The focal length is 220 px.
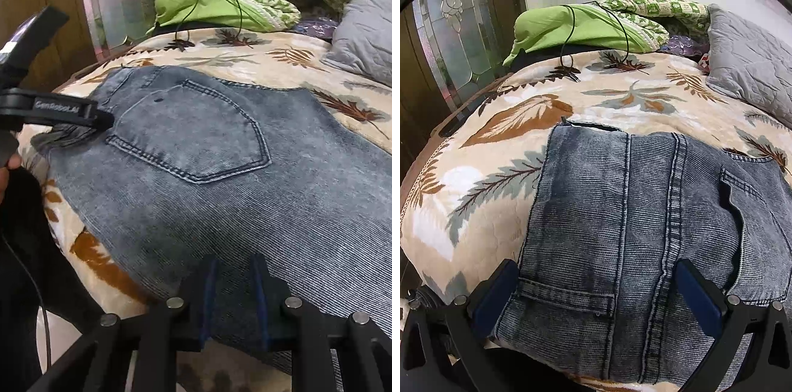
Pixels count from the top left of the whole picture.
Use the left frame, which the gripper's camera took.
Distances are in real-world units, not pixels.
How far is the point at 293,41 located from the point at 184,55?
301 mm

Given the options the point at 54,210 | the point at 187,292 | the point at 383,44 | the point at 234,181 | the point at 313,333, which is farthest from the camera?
the point at 383,44

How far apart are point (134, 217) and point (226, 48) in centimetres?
49.2

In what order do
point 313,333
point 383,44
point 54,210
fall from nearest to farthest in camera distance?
1. point 313,333
2. point 54,210
3. point 383,44

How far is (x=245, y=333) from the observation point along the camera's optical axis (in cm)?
9.6

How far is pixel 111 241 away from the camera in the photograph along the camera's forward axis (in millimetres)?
120

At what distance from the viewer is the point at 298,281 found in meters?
0.105

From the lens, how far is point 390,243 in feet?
0.327

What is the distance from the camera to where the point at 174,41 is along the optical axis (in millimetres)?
478

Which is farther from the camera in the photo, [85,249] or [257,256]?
[85,249]

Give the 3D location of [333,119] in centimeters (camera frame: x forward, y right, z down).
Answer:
(19.2, 14.3, -8.4)

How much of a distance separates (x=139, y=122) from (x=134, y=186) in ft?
0.211

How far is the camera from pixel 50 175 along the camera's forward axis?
0.225 metres

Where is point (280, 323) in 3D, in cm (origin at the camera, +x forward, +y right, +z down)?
(6.4, 2.8, 4.5)

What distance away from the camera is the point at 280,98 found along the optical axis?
0.219 meters

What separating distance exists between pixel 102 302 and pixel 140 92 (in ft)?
0.669

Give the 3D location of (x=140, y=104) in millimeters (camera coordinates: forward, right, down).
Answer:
(188, -54, -83)

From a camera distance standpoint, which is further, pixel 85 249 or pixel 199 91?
pixel 199 91

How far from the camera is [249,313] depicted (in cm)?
10.1

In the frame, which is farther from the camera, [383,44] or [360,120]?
[383,44]

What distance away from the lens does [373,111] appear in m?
0.234

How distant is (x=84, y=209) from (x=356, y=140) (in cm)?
23.9

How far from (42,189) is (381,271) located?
1.089ft
